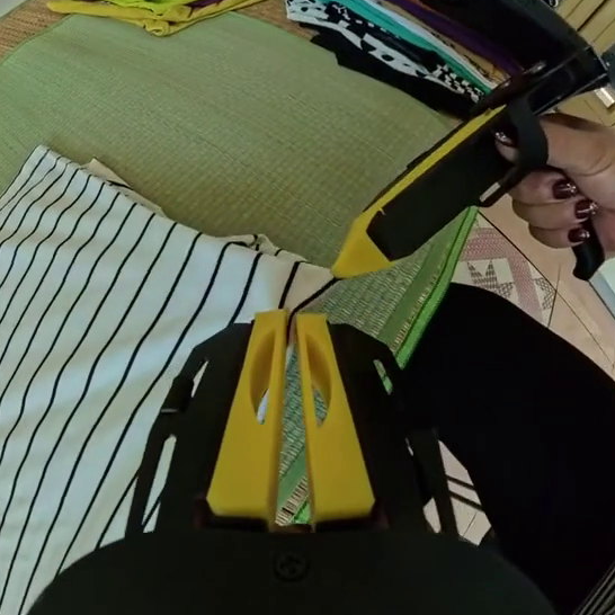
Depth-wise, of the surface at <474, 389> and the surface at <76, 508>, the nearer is the surface at <76, 508>.
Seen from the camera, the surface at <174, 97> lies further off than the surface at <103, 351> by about 3.6 inches.
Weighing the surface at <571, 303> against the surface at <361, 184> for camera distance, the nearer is the surface at <361, 184>.
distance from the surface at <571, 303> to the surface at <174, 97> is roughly 60.0 inches
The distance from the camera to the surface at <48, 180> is 8.5 inches.
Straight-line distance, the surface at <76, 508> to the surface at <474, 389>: 11.8 inches.
